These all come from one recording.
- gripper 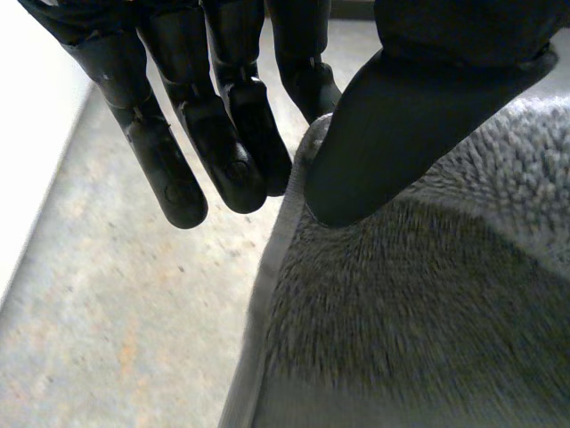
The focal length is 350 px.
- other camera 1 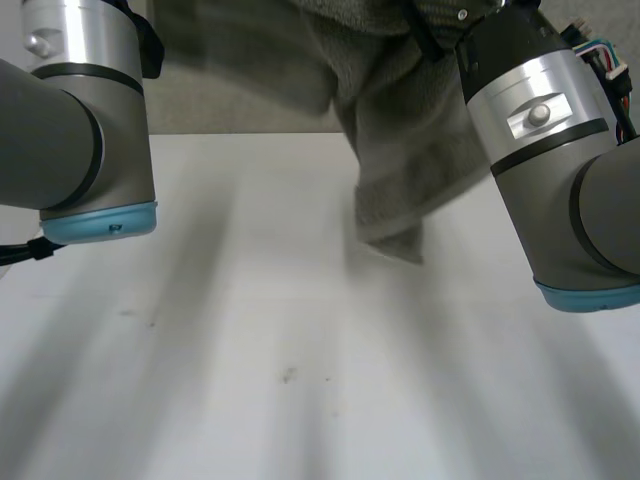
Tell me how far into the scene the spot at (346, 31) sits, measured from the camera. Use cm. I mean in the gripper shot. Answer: approx. 107.3 cm
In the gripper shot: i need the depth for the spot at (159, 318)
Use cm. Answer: approx. 60.3 cm
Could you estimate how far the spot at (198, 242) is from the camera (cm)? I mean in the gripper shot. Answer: approx. 70.0 cm
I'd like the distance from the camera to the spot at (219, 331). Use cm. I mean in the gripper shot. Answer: approx. 59.7 cm
